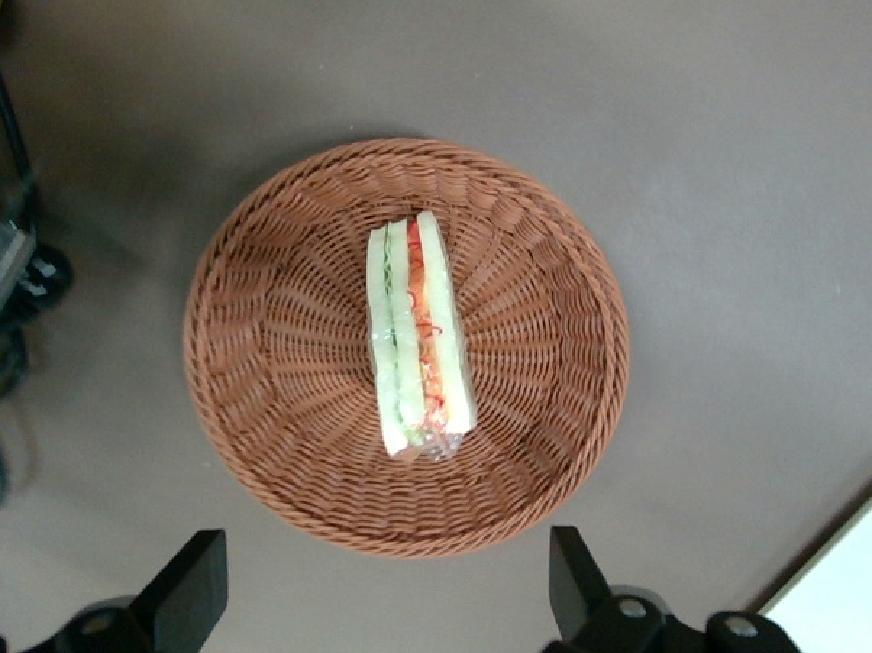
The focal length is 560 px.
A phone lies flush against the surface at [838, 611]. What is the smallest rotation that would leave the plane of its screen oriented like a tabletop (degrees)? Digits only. 0
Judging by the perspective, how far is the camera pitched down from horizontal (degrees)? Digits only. 73
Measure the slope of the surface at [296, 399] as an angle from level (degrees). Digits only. 5
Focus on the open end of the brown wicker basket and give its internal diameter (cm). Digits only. 27.2
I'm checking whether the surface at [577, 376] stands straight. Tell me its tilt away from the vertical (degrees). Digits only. 26
